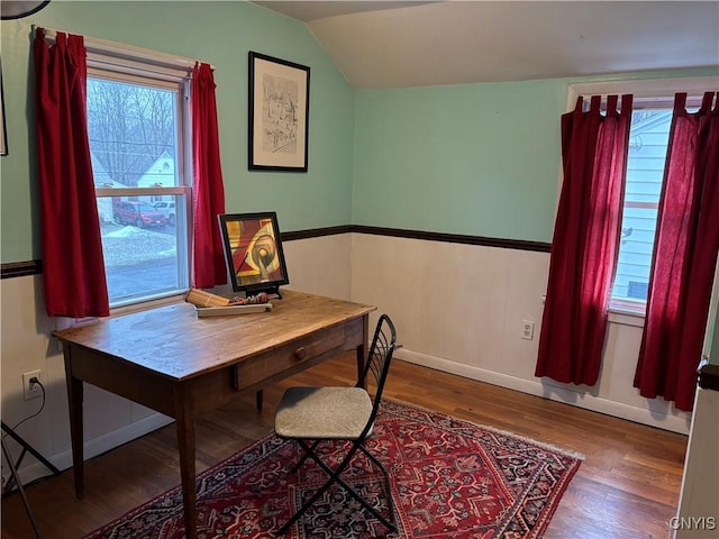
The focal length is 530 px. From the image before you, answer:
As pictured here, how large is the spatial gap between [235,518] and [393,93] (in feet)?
9.14

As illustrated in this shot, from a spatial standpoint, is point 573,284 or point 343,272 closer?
point 573,284

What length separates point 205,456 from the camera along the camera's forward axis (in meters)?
2.53

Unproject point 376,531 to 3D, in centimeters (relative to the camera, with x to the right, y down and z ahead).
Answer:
(7, 99, 202)

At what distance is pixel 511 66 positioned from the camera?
10.1 ft

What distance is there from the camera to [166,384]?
5.78 feet

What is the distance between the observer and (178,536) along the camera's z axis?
1980 mm

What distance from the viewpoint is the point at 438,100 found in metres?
3.49

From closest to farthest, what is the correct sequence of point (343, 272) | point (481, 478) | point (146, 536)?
point (146, 536) → point (481, 478) → point (343, 272)

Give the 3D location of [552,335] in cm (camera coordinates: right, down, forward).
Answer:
(113, 39, 314)

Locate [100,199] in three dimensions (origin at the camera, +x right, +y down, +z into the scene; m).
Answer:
(-1.19, -0.32, 2.45)

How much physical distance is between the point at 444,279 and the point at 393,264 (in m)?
0.42

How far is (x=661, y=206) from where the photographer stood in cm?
277

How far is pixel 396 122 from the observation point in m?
3.69

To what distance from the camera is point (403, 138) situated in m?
3.67

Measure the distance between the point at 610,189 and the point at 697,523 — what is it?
1853mm

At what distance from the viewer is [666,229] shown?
9.03 ft

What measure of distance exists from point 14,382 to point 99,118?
1.19 metres

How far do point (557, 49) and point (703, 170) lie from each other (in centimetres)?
96

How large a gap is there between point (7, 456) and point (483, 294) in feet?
8.74

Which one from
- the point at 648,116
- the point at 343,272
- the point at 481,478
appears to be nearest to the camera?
the point at 481,478

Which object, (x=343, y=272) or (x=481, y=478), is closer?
(x=481, y=478)

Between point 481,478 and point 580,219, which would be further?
point 580,219
